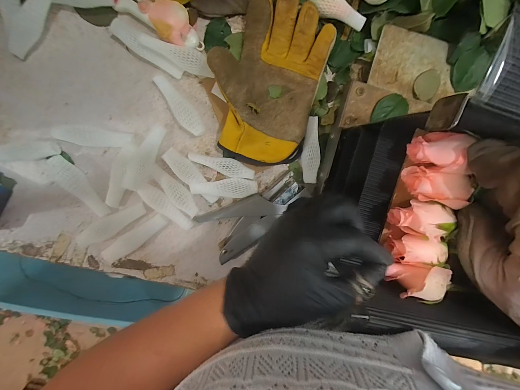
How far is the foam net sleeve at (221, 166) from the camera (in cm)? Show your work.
Opposite edges: (188, 157), (255, 174)
Physical size ≈ 8.8 cm
Apparent size = √((255 − 188)² + (174 − 157)²) = 69 px
Focal length ≈ 230 px
Depth = focal length × physical size / apparent size = 230 × 8.8 / 69 = 29.3 cm
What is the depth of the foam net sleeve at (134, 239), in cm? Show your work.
Opposite edges: (103, 259), (166, 218)
Physical size ≈ 10.1 cm
Apparent size = √((166 − 103)² + (259 − 218)²) = 75 px
Depth = focal length × physical size / apparent size = 230 × 10.1 / 75 = 31.0 cm
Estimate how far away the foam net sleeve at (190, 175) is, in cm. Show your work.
Opposite edges: (166, 151), (216, 201)
Physical size ≈ 9.0 cm
Apparent size = √((216 − 166)² + (201 − 151)²) = 71 px
Depth = focal length × physical size / apparent size = 230 × 9.0 / 71 = 29.2 cm
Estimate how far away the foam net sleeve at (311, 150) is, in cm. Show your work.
Opposite edges: (310, 116), (310, 183)
Physical size ≈ 9.1 cm
Apparent size = 183 − 116 = 67 px
Depth = focal length × physical size / apparent size = 230 × 9.1 / 67 = 31.2 cm
